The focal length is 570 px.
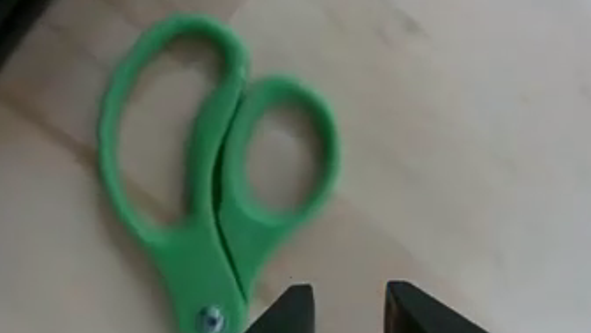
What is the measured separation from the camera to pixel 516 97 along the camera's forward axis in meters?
0.144

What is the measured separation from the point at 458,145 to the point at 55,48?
0.100 metres

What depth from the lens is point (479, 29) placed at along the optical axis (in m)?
0.143

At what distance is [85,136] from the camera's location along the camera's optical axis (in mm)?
135

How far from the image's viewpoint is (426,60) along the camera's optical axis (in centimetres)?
14.2

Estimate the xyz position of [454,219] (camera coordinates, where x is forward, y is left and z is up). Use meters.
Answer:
(0.143, -0.040, -0.014)

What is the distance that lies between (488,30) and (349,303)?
7.6cm

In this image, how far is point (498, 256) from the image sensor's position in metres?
0.145

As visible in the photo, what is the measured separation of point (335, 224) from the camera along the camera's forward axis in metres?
0.141

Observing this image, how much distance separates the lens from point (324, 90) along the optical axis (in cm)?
14.0

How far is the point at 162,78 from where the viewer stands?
0.136 m

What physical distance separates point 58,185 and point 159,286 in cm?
3.4

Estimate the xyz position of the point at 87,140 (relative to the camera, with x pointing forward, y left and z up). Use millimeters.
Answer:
(135, 49, 6)

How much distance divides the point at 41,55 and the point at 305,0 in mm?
63

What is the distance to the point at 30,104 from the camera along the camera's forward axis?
0.439 ft

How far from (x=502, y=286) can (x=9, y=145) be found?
126 mm

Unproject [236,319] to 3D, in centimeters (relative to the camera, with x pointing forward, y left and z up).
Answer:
(13.3, 1.4, -3.6)

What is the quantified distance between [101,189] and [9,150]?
2.3cm
